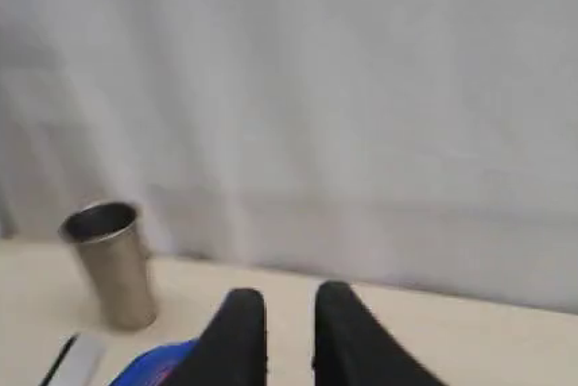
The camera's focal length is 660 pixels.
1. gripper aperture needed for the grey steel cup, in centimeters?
Around 6.8 cm across.
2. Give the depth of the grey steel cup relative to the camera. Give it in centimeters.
About 79.3 cm from the camera.
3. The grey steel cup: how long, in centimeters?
I'd put the grey steel cup at 15.6 cm.
